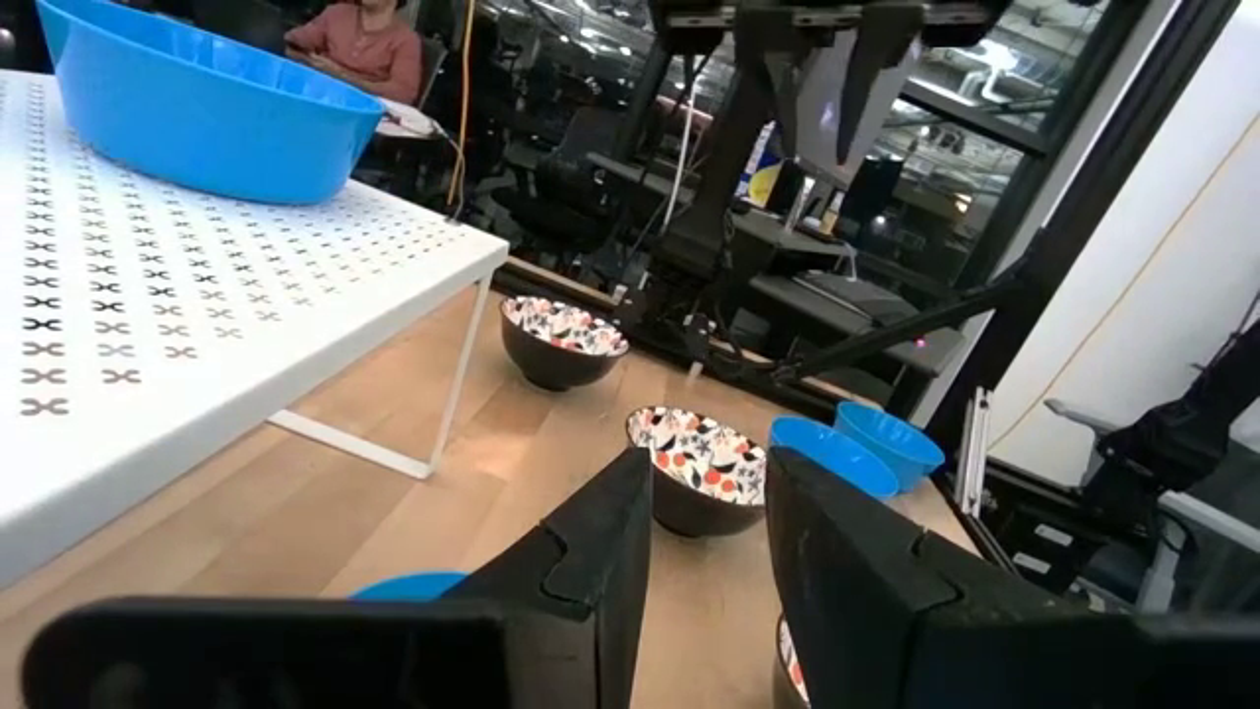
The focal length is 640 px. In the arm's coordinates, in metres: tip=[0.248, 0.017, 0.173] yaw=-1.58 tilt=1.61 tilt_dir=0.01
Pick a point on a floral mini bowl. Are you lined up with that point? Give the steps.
Floral mini bowl: pixel (705, 459)
Where the gripper would land if lowered vertically: (613, 637)
Offset right in the image ≈ 0.105 m
Offset up in the image ≈ 0.352 m
Image right, in the arm's axes = (cos(yaw), sin(yaw)) = (cos(-1.58), sin(-1.58)) = (-0.009, -1.000)
Image up, in the arm's axes = (-sin(yaw), cos(yaw)) = (1.000, -0.009)
Move = offset right × image right + offset up × image up = 0.105 × (-0.009, -1.000) + 0.352 × (1.000, -0.009) = (0.351, -0.108) m
New position = tip + move = (0.248, 0.017) + (0.351, -0.108) = (0.599, -0.091) m
Length of the move = √(0.351² + (-0.108)²) = 0.367 m
Lined up (within 0.02 m)? 0.367 ≥ 0.02, so no
